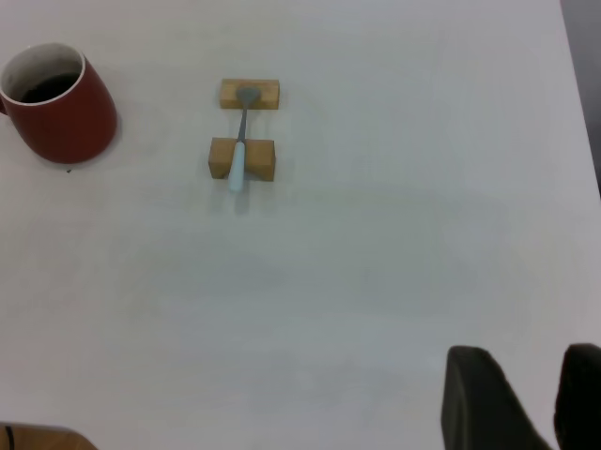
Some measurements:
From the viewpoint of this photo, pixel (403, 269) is 50.9 centimetres away.
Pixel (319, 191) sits 54.9 centimetres from the camera.
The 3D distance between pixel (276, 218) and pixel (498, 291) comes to 20.7 centimetres.
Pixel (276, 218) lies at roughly 53.5 centimetres from the camera.
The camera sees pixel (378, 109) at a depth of 59.9 centimetres.
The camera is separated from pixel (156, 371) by 46.4 centimetres.
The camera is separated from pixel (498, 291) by 49.8 centimetres.
